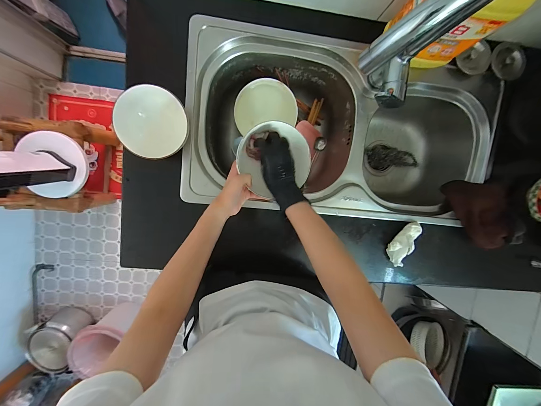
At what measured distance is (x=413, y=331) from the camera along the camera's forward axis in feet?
3.777

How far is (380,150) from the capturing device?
696mm

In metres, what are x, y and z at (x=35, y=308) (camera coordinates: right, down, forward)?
(-1.187, 0.533, 1.174)

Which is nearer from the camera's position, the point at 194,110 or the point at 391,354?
the point at 391,354

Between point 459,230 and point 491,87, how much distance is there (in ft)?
1.069

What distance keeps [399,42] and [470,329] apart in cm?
100.7

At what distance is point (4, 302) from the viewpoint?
3.522ft

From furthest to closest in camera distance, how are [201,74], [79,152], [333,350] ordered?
1. [79,152]
2. [201,74]
3. [333,350]

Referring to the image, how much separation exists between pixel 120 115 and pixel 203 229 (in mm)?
251

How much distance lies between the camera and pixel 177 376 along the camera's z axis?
234mm

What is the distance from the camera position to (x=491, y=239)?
53.7 centimetres

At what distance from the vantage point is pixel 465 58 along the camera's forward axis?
50.6 cm

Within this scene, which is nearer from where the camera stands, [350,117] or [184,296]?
[184,296]

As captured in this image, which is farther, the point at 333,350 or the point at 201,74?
the point at 201,74

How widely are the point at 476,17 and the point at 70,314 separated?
1851mm

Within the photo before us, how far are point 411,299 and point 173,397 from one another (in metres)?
1.302

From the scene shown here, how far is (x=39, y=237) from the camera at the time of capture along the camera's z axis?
1.203m

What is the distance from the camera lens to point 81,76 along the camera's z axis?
1.140 m

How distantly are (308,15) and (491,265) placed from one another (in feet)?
2.400

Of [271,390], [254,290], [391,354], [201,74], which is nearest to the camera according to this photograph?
[271,390]

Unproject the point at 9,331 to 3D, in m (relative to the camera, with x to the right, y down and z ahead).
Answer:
(-1.219, 0.599, 1.087)

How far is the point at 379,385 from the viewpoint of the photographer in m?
0.238

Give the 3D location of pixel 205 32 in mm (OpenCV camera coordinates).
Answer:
(-128, -335, 458)
